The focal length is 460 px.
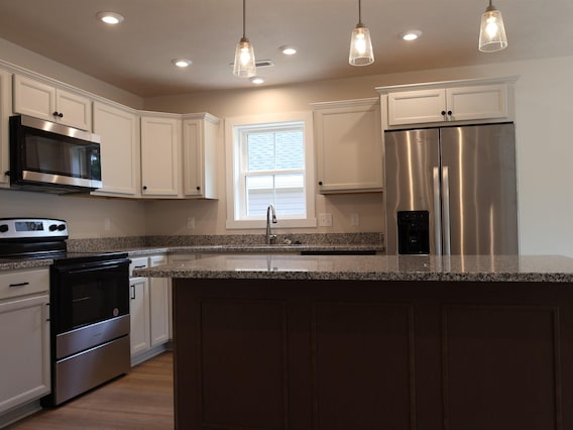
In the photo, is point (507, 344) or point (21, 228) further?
point (21, 228)

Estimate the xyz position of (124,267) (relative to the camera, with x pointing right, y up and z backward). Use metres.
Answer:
(-1.25, -0.41, -3.55)

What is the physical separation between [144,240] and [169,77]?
5.67ft

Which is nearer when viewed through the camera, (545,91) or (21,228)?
(21,228)

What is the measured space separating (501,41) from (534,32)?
200 centimetres

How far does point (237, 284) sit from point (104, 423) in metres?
1.38

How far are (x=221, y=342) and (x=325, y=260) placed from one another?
608mm

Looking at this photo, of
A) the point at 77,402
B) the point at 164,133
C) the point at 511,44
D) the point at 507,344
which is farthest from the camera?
the point at 164,133

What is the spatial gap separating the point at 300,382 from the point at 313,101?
3.12 meters

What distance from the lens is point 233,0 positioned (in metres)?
2.86

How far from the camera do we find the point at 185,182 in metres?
4.50

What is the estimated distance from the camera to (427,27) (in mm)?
3288

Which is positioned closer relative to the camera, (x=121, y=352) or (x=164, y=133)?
(x=121, y=352)

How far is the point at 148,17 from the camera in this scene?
309cm

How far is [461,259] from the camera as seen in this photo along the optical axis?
2.09 m

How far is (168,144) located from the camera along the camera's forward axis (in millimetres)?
4430

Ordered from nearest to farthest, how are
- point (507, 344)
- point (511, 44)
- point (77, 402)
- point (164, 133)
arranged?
point (507, 344), point (77, 402), point (511, 44), point (164, 133)

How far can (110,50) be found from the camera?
366 centimetres

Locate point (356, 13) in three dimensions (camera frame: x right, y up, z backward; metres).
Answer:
(0.47, 1.35, -3.05)

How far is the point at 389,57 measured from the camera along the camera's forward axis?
3.86 metres

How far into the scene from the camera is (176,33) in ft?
11.0

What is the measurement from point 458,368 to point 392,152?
214 cm

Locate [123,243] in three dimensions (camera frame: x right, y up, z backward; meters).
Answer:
(-1.60, -0.28, -4.54)
